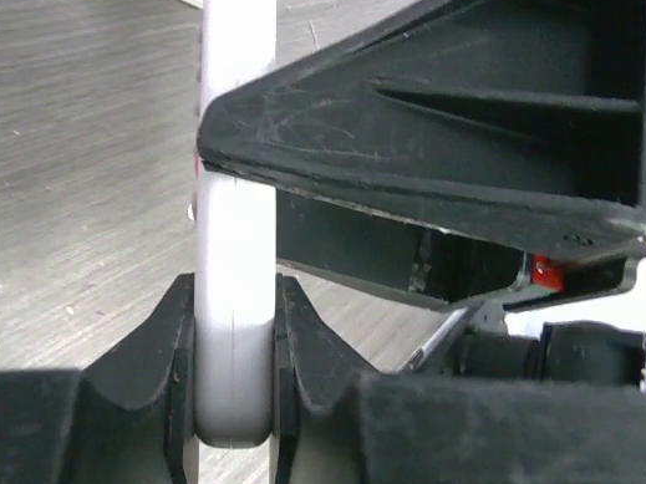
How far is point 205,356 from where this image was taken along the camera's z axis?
0.337 feet

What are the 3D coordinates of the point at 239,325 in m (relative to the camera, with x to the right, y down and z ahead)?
(-0.017, 0.016, 0.105)

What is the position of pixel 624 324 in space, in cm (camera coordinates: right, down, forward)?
(37.6, 10.3, 74.5)

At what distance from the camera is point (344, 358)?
8.9cm

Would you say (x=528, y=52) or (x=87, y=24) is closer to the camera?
(x=528, y=52)

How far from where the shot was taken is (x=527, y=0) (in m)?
0.121

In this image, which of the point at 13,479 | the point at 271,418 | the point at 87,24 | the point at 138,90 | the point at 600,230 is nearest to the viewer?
the point at 13,479

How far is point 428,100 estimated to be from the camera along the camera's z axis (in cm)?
11.0

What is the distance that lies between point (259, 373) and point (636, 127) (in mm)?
82

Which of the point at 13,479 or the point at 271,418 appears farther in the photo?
the point at 271,418

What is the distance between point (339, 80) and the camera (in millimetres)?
109

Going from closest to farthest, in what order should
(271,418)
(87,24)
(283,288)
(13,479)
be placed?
(13,479), (271,418), (283,288), (87,24)

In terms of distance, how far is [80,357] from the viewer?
0.742 ft

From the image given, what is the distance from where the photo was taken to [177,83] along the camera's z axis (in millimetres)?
264

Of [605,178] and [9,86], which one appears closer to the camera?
[605,178]

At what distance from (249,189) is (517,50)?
0.208ft

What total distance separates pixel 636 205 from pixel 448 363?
41.3 centimetres

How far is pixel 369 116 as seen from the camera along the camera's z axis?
0.109 metres

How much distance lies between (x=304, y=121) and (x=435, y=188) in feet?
0.092

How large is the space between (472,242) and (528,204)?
0.071 m

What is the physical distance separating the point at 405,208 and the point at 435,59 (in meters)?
0.033

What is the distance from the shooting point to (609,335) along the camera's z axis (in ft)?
1.437

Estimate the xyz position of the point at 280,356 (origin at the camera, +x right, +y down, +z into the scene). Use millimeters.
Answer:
(-7, 19, 91)
